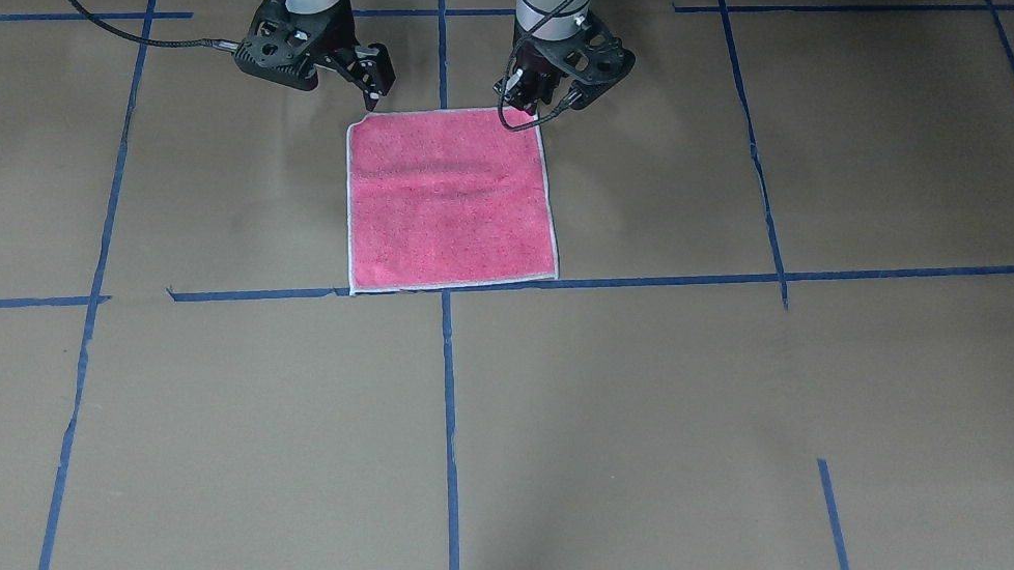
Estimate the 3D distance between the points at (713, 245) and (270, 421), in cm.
55.0
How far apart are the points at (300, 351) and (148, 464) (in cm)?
18.7
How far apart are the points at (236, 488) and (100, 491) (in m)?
0.137
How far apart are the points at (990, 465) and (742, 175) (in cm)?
41.3
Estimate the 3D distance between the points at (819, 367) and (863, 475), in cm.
11.7
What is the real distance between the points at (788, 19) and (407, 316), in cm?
67.6
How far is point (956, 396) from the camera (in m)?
0.808
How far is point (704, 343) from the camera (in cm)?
81.9
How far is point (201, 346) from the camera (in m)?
0.795
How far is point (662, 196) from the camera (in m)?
0.892
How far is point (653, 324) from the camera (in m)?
0.824
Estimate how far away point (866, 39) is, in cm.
101.0
